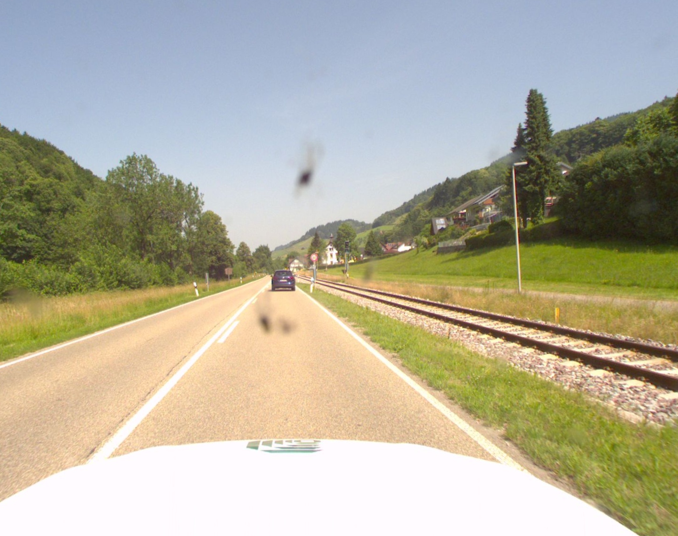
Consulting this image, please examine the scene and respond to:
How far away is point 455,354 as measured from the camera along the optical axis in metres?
8.38

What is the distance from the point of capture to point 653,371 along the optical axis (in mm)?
8097

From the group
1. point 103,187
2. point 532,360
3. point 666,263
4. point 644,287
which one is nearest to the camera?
point 532,360

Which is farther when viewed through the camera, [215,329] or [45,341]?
[215,329]

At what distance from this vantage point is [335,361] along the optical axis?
7.92 m

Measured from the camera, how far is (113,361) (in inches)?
303

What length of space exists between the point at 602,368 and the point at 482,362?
1.97 meters

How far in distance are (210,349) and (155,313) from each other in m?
10.5

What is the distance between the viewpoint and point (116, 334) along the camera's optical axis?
11488 millimetres

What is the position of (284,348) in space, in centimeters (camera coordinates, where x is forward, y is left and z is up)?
(912, 117, -159)

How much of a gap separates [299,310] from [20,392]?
12777 mm

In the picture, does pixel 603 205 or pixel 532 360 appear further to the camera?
pixel 603 205

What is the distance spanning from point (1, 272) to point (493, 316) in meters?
30.4

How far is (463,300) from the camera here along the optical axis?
22.9 m

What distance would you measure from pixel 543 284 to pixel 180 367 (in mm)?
30609

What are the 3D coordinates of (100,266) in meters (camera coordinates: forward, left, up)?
(41.92, 23.62, 0.13)

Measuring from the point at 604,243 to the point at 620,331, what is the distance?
128 feet

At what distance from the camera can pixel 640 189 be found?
41.4m

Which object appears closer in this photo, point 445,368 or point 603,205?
point 445,368

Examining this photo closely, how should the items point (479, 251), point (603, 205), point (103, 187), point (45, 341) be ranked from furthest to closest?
1. point (479, 251)
2. point (103, 187)
3. point (603, 205)
4. point (45, 341)

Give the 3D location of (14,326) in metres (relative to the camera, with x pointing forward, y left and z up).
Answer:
(10.07, 7.88, -1.40)

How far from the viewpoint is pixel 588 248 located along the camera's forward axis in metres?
45.1

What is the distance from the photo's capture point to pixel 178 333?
11539 mm
